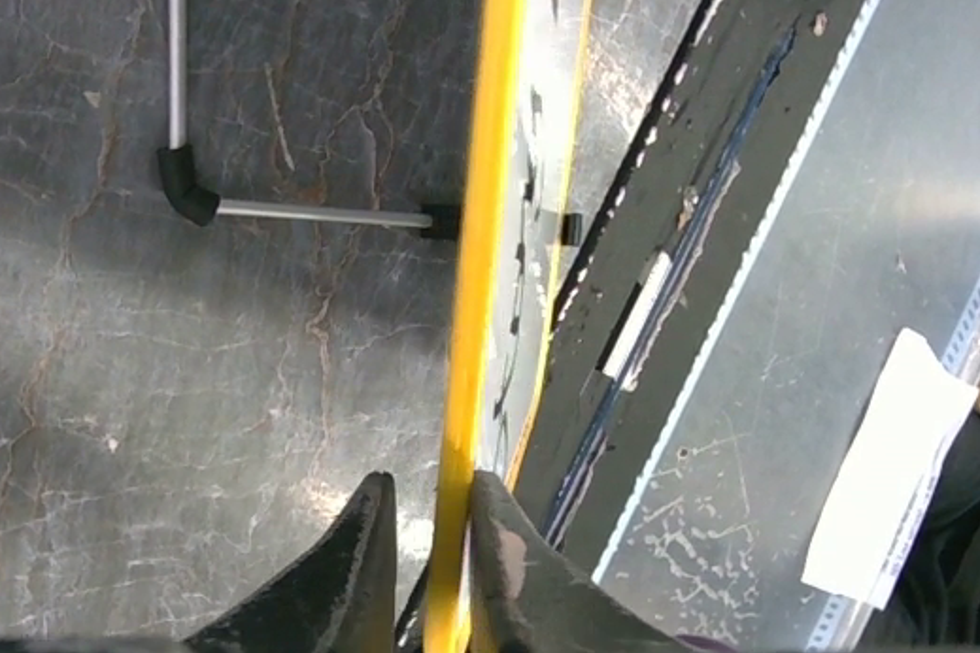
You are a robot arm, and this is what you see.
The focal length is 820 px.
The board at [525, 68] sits 5 inches from the camera.
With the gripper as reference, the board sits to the right.
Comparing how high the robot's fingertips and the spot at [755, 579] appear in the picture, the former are higher.
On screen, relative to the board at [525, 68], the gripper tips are lower.
